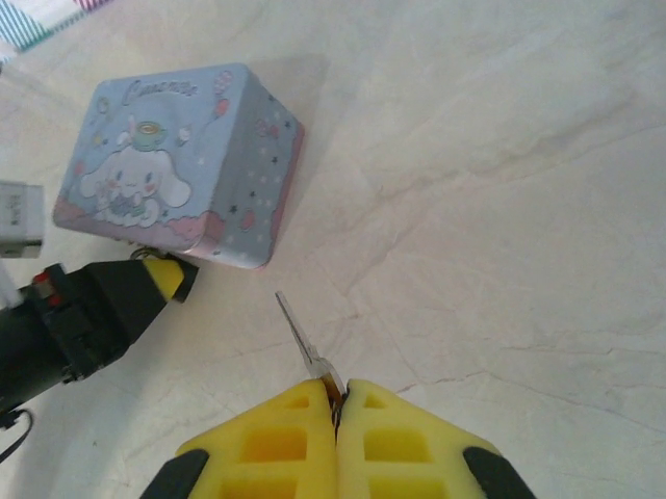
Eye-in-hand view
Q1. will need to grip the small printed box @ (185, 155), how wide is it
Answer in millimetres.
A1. 127 mm.

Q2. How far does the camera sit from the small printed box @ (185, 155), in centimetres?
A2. 27 cm.

